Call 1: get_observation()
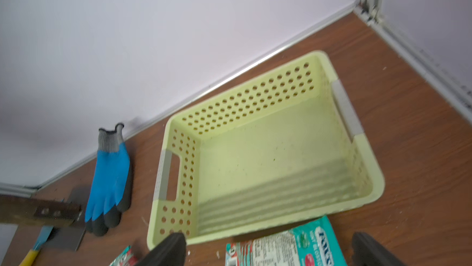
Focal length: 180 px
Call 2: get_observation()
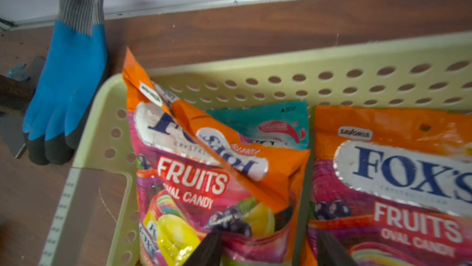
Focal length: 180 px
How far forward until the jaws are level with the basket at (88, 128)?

57 mm.

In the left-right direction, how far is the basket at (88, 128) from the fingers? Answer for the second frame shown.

Left by 125 mm.

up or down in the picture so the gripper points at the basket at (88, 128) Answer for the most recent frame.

Up.

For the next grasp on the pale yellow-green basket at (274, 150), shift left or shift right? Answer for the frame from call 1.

Right.

